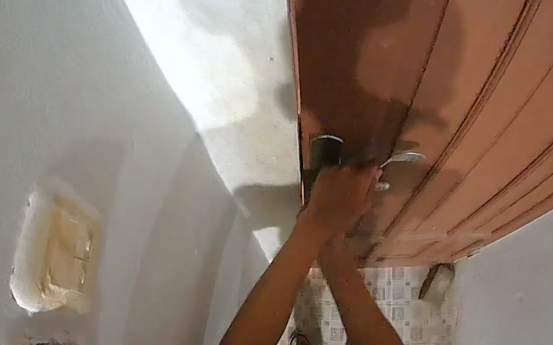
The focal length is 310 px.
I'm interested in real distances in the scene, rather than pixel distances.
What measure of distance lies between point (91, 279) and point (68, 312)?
0.109ft

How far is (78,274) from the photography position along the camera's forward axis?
166mm

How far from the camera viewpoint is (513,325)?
29.33 inches

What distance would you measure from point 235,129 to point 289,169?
5.10 inches

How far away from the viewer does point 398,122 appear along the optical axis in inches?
17.51

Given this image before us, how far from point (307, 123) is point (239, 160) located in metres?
0.122

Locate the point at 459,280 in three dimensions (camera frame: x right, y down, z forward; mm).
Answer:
(830, 458, 1160)

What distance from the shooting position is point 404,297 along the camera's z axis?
1.286 meters

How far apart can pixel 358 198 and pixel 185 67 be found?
0.997ft

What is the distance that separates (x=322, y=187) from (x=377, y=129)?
126 mm

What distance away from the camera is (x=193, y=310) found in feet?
1.333

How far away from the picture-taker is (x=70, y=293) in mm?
156

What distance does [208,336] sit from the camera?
0.454 m

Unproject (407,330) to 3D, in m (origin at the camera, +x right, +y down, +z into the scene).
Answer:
(0.621, 0.723, 1.226)

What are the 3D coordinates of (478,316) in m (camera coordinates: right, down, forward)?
(0.813, 0.544, 0.947)

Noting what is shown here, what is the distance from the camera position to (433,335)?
1175mm

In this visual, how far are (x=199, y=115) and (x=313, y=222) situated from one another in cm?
22.0

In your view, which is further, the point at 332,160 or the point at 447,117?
the point at 332,160

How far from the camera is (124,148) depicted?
0.247 meters
